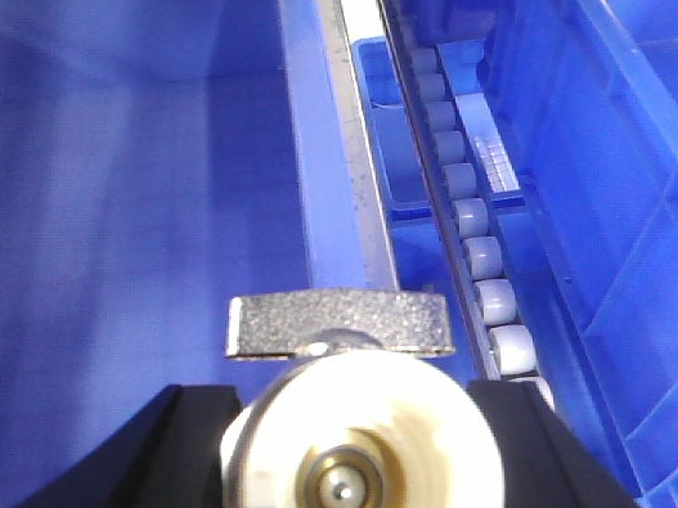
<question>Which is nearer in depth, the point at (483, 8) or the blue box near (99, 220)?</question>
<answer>The blue box near (99, 220).</answer>
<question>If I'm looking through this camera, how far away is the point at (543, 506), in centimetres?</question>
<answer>8.0cm.</answer>
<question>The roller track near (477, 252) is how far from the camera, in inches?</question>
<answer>15.7in.</answer>
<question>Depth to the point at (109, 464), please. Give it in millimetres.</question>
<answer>80mm.</answer>
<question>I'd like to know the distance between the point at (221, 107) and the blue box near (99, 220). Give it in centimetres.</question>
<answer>11.2cm.</answer>
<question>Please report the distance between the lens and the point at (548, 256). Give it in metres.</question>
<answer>0.510m.</answer>
